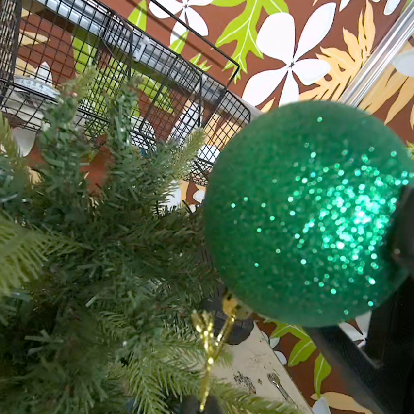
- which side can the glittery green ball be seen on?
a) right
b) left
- a
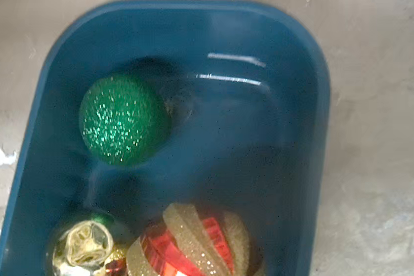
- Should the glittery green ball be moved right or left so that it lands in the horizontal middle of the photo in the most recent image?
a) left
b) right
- b
